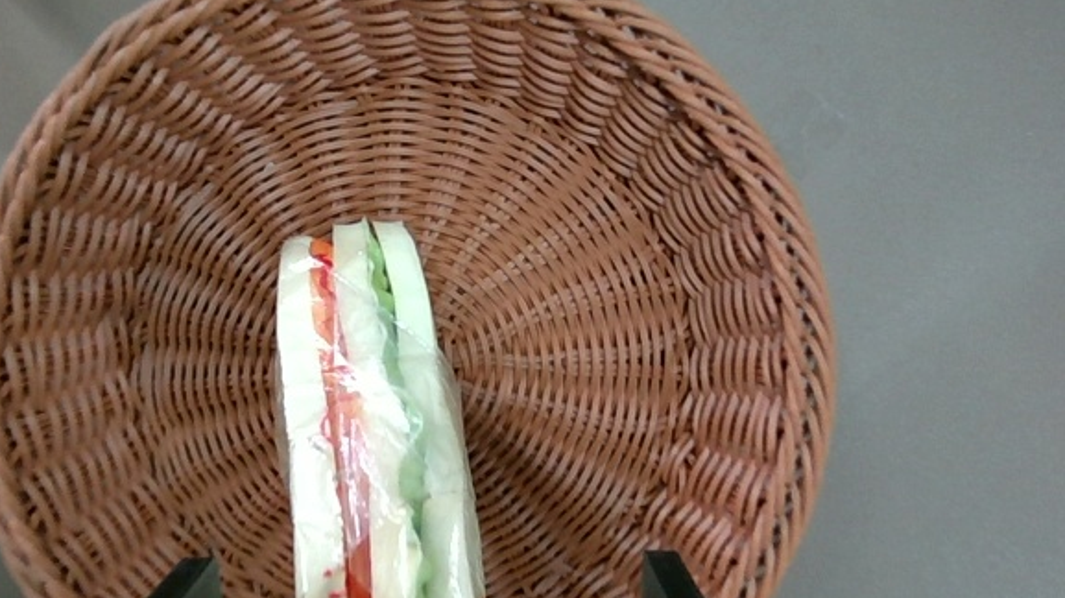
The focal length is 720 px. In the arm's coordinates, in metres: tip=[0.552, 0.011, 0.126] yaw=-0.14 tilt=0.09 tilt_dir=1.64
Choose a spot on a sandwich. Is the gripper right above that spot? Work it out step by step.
Sandwich: pixel (390, 591)
Where the gripper would land: (437, 485)
Offset right in the picture ~ -0.012 m
Offset up in the picture ~ -0.024 m
Picture right, in the arm's axes = (cos(yaw), sin(yaw)) = (cos(-0.14), sin(-0.14)) = (0.990, -0.140)
Picture up, in the arm's axes = (-sin(yaw), cos(yaw)) = (0.140, 0.990)
Move = offset right * picture right + offset up * picture up = -0.012 * (0.990, -0.140) + (-0.024) * (0.140, 0.990) = (-0.015, -0.022) m
New position = tip + move = (0.552, 0.011) + (-0.015, -0.022) = (0.537, -0.011) m
Distance to move = sqrt((-0.015)**2 + (-0.022)**2) = 0.027 m
Lined up (within 0.02 m)? 0.027 >= 0.02, so no
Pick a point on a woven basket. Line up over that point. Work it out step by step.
Woven basket: pixel (467, 89)
Where the gripper would land: (437, 485)
Offset right in the picture ~ 0.008 m
Offset up in the picture ~ 0.124 m
Picture right, in the arm's axes = (cos(yaw), sin(yaw)) = (cos(-0.14), sin(-0.14)) = (0.990, -0.140)
Picture up, in the arm's axes = (-sin(yaw), cos(yaw)) = (0.140, 0.990)
Move = offset right * picture right + offset up * picture up = 0.008 * (0.990, -0.140) + 0.124 * (0.140, 0.990) = (0.025, 0.122) m
New position = tip + move = (0.552, 0.011) + (0.025, 0.122) = (0.577, 0.133) m
Distance to move = sqrt(0.025**2 + 0.122**2) = 0.125 m
Lined up before moving (within 0.02 m)? 0.125 >= 0.02, so no
